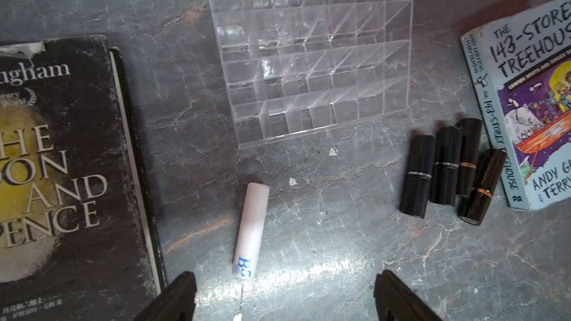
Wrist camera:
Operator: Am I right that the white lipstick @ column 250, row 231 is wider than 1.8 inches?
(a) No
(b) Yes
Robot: (a) No
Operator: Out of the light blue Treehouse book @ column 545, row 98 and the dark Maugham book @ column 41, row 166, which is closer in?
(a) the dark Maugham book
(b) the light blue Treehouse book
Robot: (a) the dark Maugham book
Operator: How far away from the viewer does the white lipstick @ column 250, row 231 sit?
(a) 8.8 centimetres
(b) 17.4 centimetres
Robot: (b) 17.4 centimetres
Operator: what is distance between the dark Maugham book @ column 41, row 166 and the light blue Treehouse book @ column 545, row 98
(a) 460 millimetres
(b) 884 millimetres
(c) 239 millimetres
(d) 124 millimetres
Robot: (a) 460 millimetres
